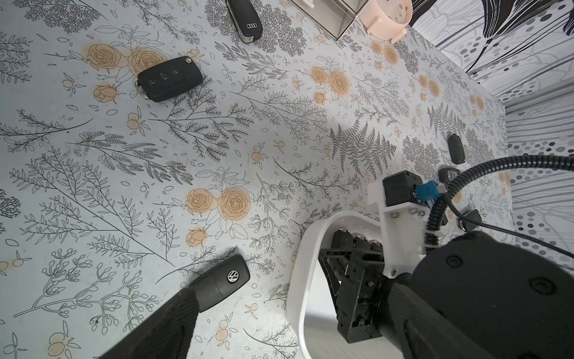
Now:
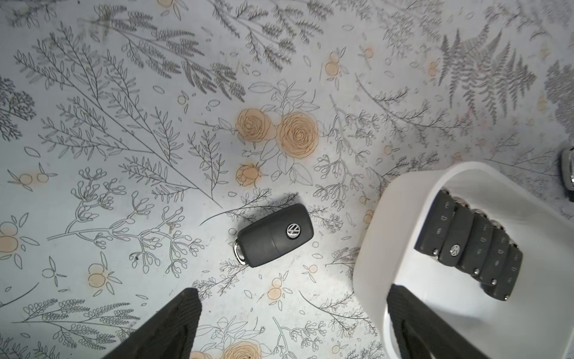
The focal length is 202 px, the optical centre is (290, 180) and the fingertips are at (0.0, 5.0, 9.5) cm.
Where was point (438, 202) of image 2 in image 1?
[339, 239]
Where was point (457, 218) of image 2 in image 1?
[358, 248]
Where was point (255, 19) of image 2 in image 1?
[199, 131]
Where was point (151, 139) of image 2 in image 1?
[117, 220]
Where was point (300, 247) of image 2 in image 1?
[240, 289]
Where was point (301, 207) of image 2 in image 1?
[239, 256]
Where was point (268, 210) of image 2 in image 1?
[214, 263]
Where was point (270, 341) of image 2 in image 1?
out of view
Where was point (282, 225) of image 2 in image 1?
[224, 273]
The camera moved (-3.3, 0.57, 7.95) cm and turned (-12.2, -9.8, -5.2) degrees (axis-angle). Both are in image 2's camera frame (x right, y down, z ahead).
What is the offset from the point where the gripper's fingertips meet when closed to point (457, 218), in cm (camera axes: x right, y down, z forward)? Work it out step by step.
In image 1: (358, 248)
Lens distortion: small
With the camera's turn undone = (358, 248) rotated by (12.2, 9.8, 5.2) degrees = (390, 213)
Shift in x = 390 - 457 = -67 px
Pixels from centre = 390 - 290 = 100 px
Depth = (focal length * move right - pixels from centre * move ahead) / shift = (202 * (-3.3) - 100 * 7.95) / (-67) = (-666.6 - 795) / (-67) = -1461.6 / (-67) = 21.8 cm
Right of the camera: about 18.1 cm
Down from the camera: about 3.8 cm
Offset = (right, down, depth) - fingertips = (18.1, 3.8, 21.8) - (0.0, 5.0, 9.5) = (18.1, -1.2, 12.3) cm
Is that point where the fingertips would close? no
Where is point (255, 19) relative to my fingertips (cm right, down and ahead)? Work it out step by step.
In image 1: (199, 131)
Lens distortion: small, but non-square pixels can throw off triangulation
Depth: about 16.6 cm
Right of the camera: about -2.9 cm
Down from the camera: about -12.4 cm
Offset = (right, down, depth) - fingertips = (-2.9, -12.4, 16.6) - (0.0, 5.0, 9.5) = (-2.9, -17.4, 7.1) cm
Is that point where the fingertips would close? no
